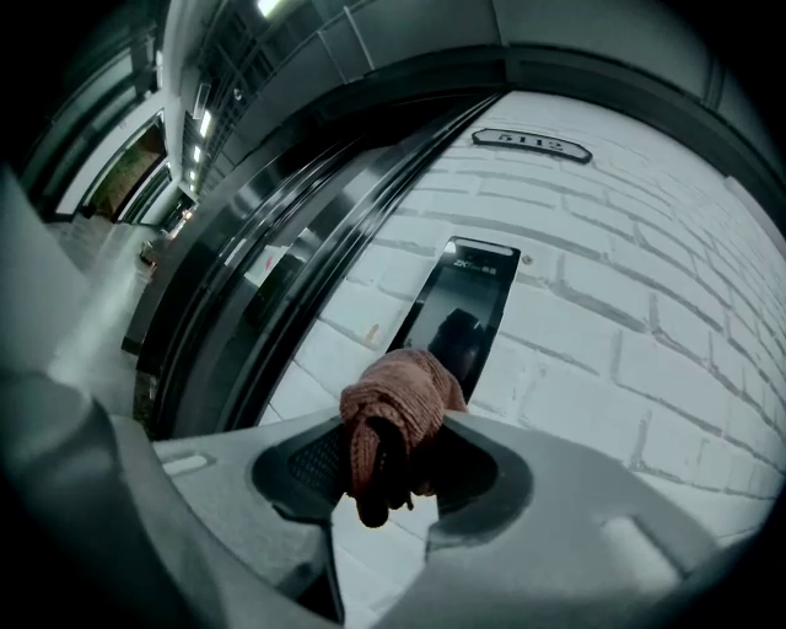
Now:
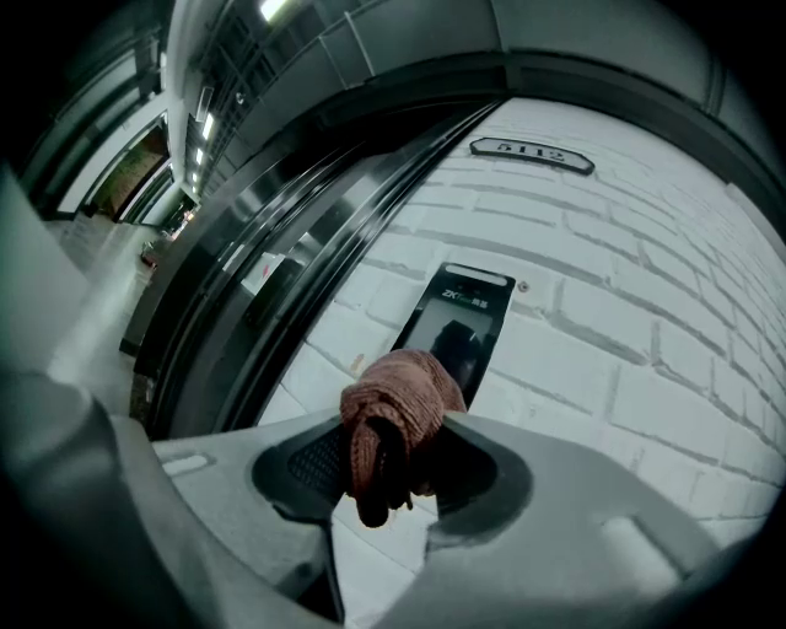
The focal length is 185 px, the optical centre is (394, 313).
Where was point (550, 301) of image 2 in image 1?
[553, 272]
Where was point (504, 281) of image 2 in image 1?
[510, 252]
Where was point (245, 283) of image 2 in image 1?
[248, 275]
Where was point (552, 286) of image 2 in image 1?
[553, 260]
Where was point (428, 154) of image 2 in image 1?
[430, 144]
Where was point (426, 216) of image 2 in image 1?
[433, 200]
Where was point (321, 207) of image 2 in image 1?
[321, 201]
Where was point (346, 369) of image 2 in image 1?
[362, 339]
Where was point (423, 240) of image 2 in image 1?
[431, 220]
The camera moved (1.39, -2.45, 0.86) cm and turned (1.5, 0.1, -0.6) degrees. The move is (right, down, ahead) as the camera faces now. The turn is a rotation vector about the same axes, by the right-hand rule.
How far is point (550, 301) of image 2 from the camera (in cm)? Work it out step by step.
In image 1: (553, 272)
Lens distortion: too large to triangulate
Depth ≈ 14.7 cm
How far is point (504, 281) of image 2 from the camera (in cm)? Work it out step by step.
In image 1: (510, 252)
Lens distortion: too large to triangulate
Depth ≈ 14.4 cm
